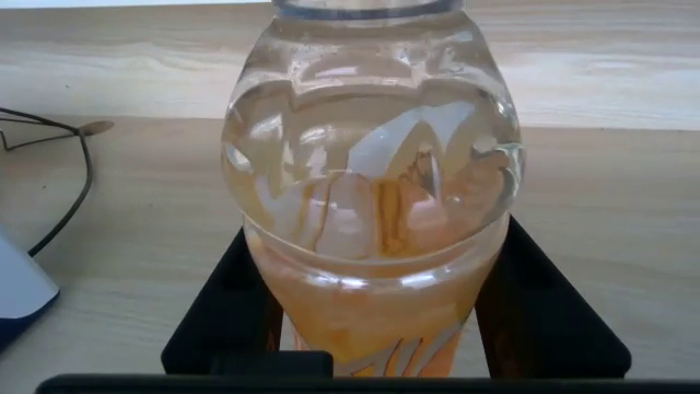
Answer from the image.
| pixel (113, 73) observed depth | 0.483 meters |
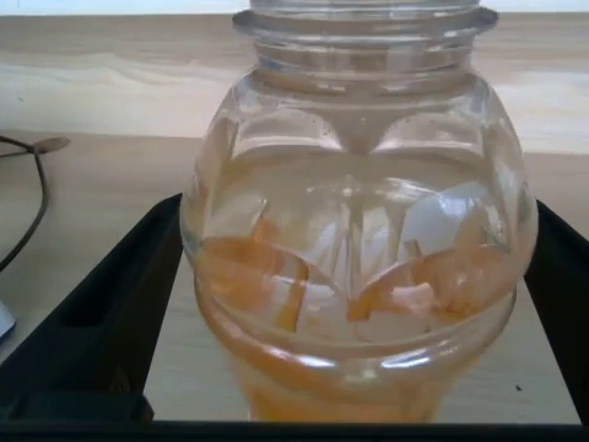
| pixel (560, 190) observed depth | 0.364 meters |
